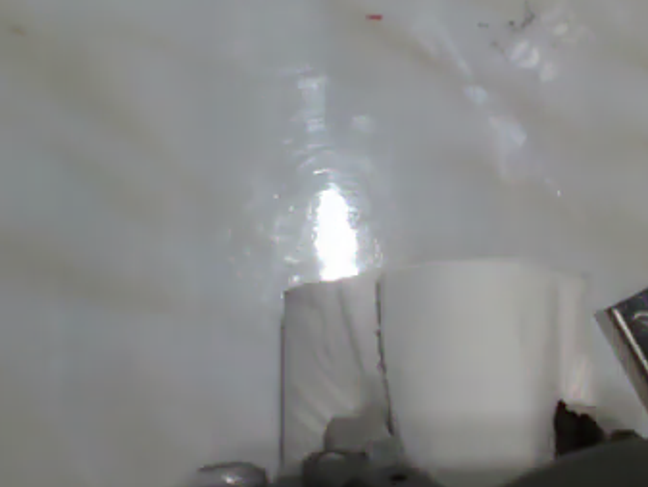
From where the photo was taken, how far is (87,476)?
280 millimetres

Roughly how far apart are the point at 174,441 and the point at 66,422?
0.035 metres

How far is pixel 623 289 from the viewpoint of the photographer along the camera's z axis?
295mm

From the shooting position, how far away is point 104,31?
0.301 meters

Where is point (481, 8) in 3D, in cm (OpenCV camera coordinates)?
(5.6, -8.3, 30.7)

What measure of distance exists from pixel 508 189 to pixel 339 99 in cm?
6.6

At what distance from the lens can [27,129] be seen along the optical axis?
296mm

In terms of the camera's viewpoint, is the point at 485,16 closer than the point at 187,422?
No

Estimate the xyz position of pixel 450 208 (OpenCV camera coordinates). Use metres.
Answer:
(0.043, -0.012, 0.297)

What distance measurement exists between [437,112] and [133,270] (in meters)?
0.117

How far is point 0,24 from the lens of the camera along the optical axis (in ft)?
0.986

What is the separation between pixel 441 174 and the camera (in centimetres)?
29.9

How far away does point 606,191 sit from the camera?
30.0 cm

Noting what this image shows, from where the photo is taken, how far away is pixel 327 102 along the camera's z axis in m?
0.301

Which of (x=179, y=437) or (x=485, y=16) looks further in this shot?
(x=485, y=16)

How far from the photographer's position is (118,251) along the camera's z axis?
0.291 m

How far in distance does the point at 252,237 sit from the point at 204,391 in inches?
2.10

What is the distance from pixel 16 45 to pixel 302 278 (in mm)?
127

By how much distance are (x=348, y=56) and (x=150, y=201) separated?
0.085m

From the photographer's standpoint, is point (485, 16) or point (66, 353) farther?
point (485, 16)

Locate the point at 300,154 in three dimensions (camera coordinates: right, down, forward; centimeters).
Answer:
(-0.8, -3.0, 29.8)
